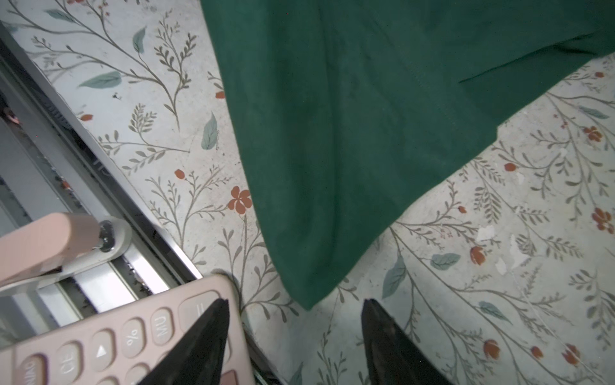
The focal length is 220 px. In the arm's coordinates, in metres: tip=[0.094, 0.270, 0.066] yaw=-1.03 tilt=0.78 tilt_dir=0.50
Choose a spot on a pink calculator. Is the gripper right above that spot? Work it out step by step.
Pink calculator: at (116, 343)
Spot straight below the gripper: (291, 293)
Gap right in the picture ≈ -0.094 m
Gap up in the picture ≈ -0.019 m
Picture right, in the arm's axes = (cos(yaw), sin(yaw)) = (cos(-1.03), sin(-1.03)) = (0.515, -0.857)
Picture up, in the arm's axes = (-sin(yaw), cos(yaw)) = (0.857, 0.515)
Move = gap right × picture right + gap up × picture up = -0.094 × (0.515, -0.857) + (-0.019) × (0.857, 0.515) = (-0.065, 0.071) m
New position = tip + move = (0.094, 0.270) + (-0.065, 0.071) = (0.029, 0.341) m
Distance to move = √((-0.065)² + 0.071²) = 0.096 m
Lined up (within 0.02 m)? 0.096 ≥ 0.02, so no
